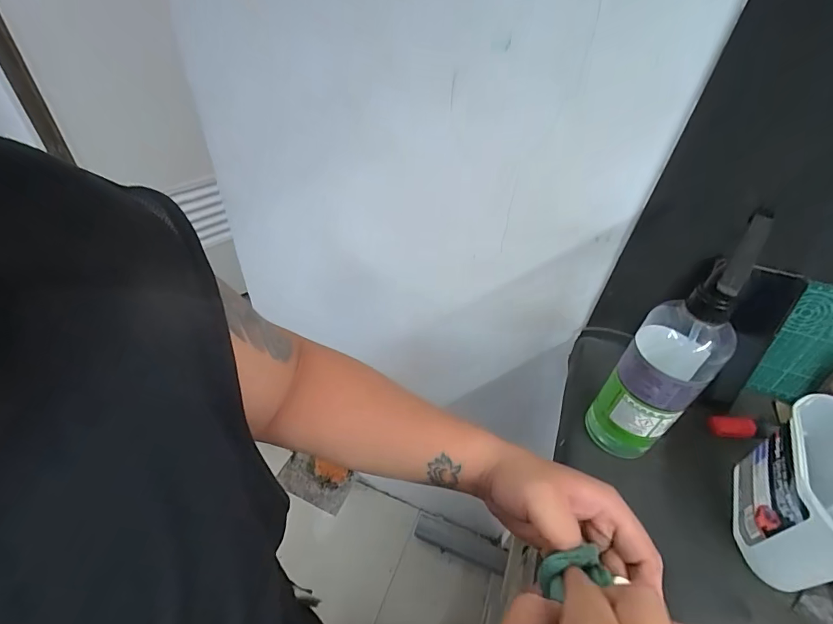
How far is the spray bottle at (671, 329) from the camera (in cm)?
35.8
